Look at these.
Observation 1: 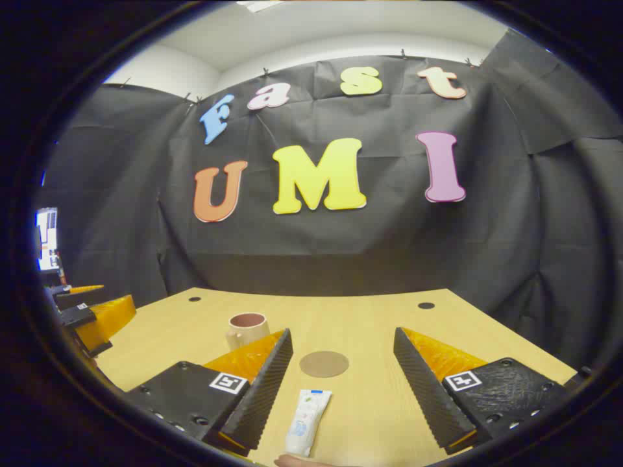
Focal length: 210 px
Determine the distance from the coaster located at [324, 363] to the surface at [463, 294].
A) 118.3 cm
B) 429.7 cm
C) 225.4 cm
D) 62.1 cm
D)
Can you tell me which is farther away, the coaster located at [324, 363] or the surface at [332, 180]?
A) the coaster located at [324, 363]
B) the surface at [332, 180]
B)
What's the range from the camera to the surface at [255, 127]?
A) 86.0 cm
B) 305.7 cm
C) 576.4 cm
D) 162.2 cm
A)
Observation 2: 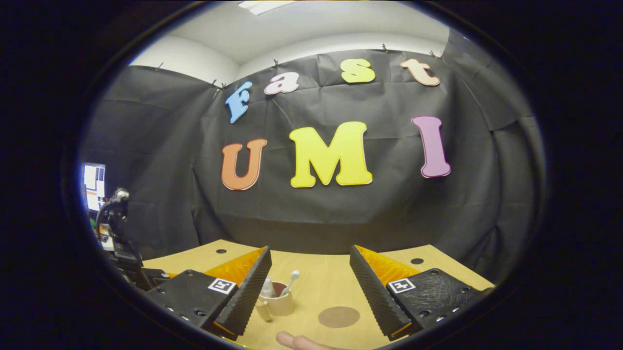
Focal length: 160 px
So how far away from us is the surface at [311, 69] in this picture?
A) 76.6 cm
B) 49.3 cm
A)
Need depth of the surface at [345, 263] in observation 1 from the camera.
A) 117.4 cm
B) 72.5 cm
B)
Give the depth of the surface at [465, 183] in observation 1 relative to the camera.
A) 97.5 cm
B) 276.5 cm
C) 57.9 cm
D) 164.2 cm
C)
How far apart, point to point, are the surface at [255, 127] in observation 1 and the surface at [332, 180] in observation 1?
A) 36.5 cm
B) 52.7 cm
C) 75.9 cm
B)
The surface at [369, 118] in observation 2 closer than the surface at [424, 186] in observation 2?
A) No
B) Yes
A)
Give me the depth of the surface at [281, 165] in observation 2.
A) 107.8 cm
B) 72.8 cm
B)
